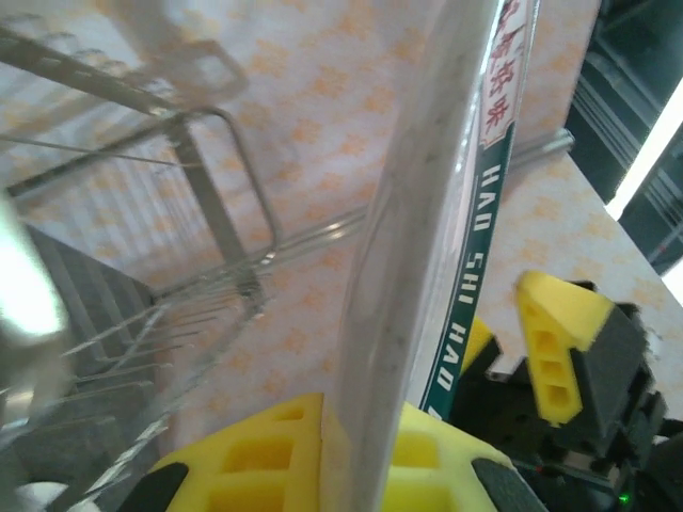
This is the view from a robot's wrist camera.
**Depth of point (283,47) from the viewer? [metres] No need to be exact.**
0.53 m.

**Estimate depth: point (191,122). [metres] No need to be exact.**
0.59 m.

**Based on this photo, what's the distance between point (283,47) and point (524,451)? [metres] No need to be exact.**
0.52 m.

**Is it the case that point (96,196) lies farther from the camera than point (622,453)? (Y/N)**
Y.

**Depth estimate for point (151,106), please. [metres] No need to be exact.**
0.44 m.

**Could you estimate how far point (20,75) is from the camera? [metres] No need to be exact.**
0.48 m.

**Point (524,451) — depth? [metres] No need to be exact.**
0.20 m.

